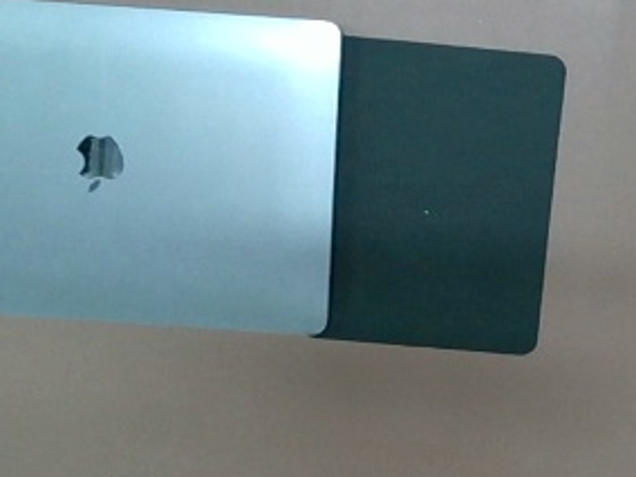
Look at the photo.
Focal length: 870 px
A string stretched from the spot at column 404, row 260 to the spot at column 578, row 155 would measure 0.139 m.
The spot at column 36, row 75 and the spot at column 359, row 350 sit about 0.283 m from each other.
The estimated depth of the spot at column 267, row 471 from the camera is 0.647 m.
From the viewpoint of this photo, the spot at column 36, row 75 is 0.600 m away.
The photo places the spot at column 406, row 66 at a depth of 0.570 m.
The spot at column 466, row 437 lies at roughly 0.620 m from the camera.
The depth at the spot at column 404, row 260 is 0.597 m.
